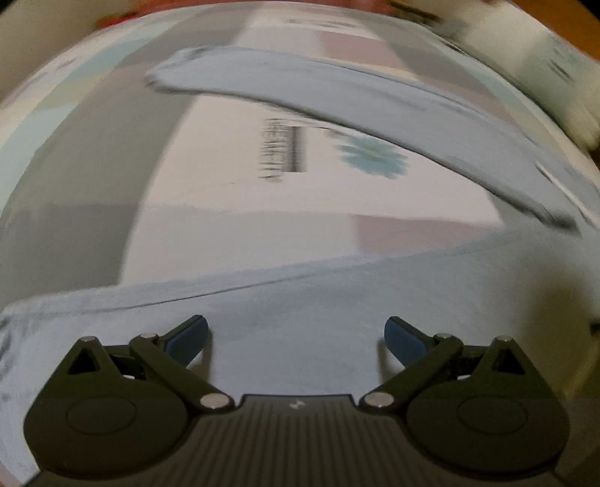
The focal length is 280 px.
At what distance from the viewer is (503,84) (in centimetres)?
53.8

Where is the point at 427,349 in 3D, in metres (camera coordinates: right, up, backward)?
(0.048, -0.035, -0.092)

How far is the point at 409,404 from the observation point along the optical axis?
0.187 feet

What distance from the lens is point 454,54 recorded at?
2.026 feet

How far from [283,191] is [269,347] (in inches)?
4.83

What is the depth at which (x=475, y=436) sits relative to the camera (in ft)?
0.142

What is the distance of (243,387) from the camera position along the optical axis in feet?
0.456

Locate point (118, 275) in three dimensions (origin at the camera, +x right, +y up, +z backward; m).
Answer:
(-0.122, -0.015, -0.167)

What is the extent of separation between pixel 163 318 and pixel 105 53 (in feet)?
2.474

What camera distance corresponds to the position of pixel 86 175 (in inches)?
8.48

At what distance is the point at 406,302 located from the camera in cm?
17.6

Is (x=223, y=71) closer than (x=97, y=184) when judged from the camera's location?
No

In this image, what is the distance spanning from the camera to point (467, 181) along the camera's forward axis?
25.8 cm

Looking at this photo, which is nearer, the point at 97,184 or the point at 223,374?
the point at 223,374

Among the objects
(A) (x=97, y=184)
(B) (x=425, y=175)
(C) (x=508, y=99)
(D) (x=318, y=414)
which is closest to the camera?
(D) (x=318, y=414)

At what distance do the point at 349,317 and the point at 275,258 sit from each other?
0.061m

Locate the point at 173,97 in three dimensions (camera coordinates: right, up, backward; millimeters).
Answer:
(-156, 198, -296)

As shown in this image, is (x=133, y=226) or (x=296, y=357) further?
(x=133, y=226)

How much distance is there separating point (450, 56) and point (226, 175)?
789 millimetres

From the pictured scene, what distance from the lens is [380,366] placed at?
0.498 feet

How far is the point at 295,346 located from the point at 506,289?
0.601 feet

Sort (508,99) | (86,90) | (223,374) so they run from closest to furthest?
(223,374)
(86,90)
(508,99)

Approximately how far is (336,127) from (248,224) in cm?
15.9
